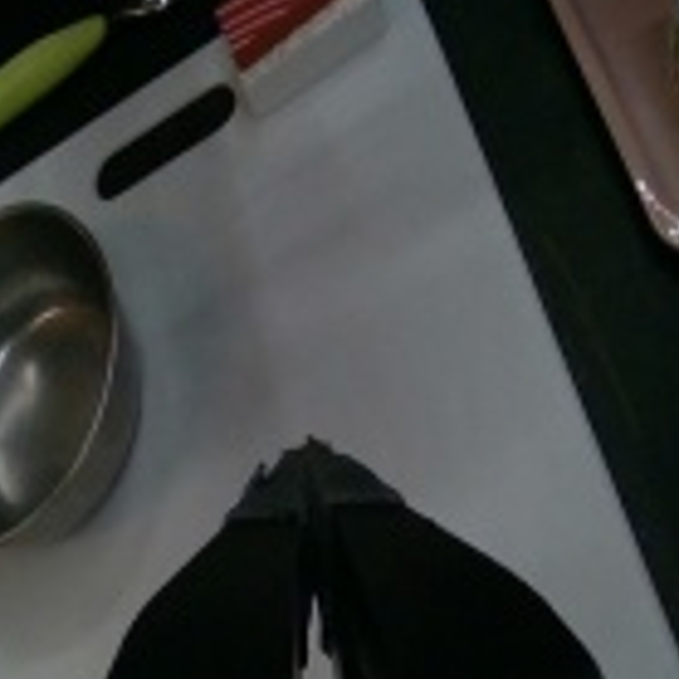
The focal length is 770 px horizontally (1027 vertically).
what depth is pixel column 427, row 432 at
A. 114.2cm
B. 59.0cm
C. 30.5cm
C
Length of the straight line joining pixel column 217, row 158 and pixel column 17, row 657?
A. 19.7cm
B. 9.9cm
A
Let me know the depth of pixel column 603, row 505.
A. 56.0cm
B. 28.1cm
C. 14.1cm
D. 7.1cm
B
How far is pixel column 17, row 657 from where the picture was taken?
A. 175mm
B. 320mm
B
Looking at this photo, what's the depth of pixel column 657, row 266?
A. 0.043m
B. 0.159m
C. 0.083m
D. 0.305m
D
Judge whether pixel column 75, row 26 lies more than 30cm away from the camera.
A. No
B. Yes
B
